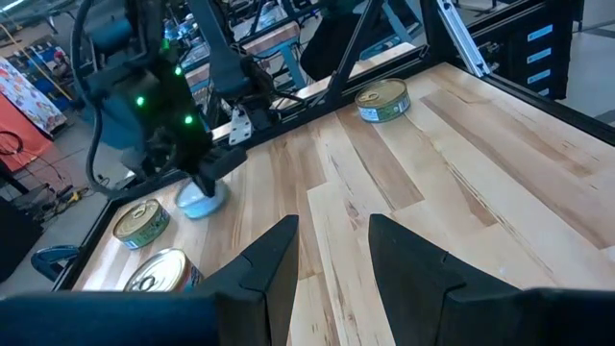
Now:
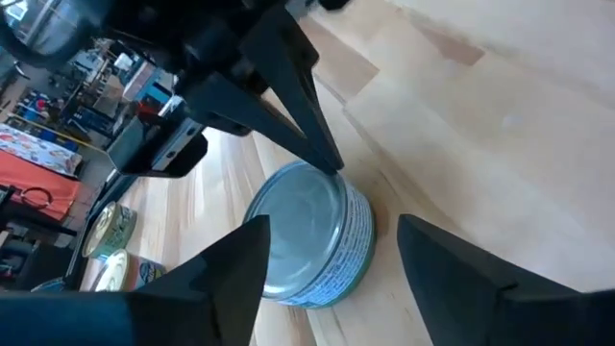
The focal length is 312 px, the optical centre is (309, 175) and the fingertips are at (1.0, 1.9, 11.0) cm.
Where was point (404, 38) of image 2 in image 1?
[446, 185]
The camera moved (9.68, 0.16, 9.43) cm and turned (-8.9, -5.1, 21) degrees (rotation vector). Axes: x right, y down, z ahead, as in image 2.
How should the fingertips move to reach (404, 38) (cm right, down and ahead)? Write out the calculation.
Match in image 1: (446, 185)
Lens distortion: small
Corrected for the turn = (446, 185) rotated by (8.9, 5.1, -21) degrees = (468, 78)
Shift in x = 468 - 404 = 64 px
Pixels from centre = 468 - 309 = 159 px
Depth = (focal length × move right - pixels from centre × move ahead) / shift = (312 × 9.68 - 159 × 9.43) / 64 = (3020.16 - 1499.37) / 64 = 1520.79 / 64 = 23.8 cm
Right of the camera = (x - centre x) × depth / focal length = (404 - 309) × 23.8 / 312 = 7.2 cm
Down from the camera = (y - centre y) × depth / focal length = (38 - 175) × 23.8 / 312 = -10.5 cm
Offset = (right, down, depth) - fingertips = (7.2, -10.5, 23.8) - (1.0, 1.9, 11.0) = (6.2, -12.4, 12.8) cm
Between the fingers? no
